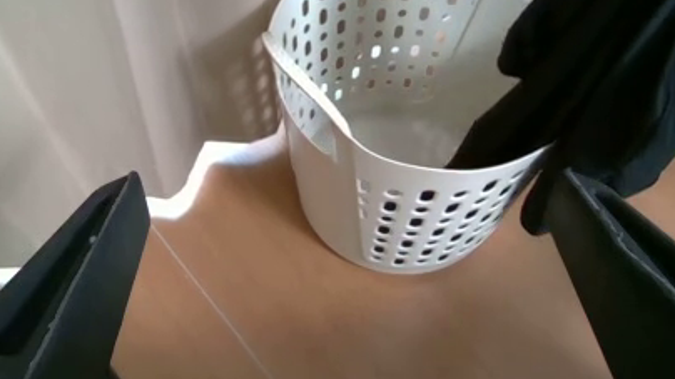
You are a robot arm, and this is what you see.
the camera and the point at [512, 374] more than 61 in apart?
no

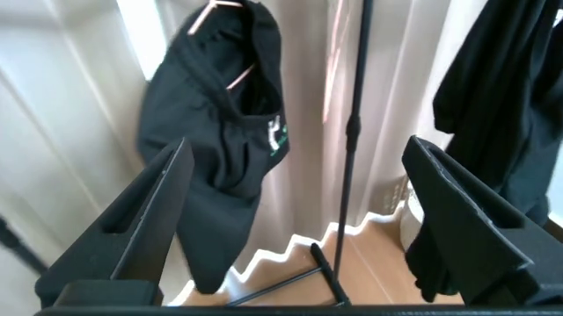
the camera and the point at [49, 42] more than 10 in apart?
yes

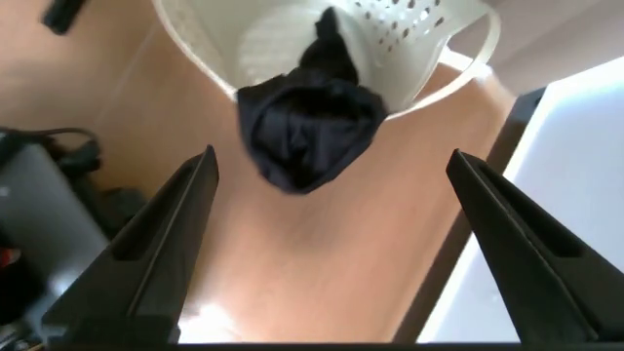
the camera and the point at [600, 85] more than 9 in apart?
yes

